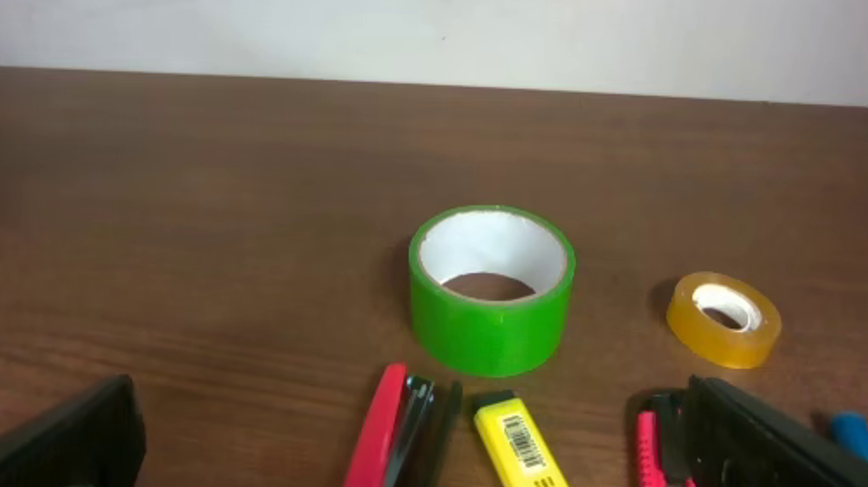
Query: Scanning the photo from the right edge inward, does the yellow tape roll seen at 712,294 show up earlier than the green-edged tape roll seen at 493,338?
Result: Yes.
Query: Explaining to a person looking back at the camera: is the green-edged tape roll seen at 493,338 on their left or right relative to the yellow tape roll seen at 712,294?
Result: Right.
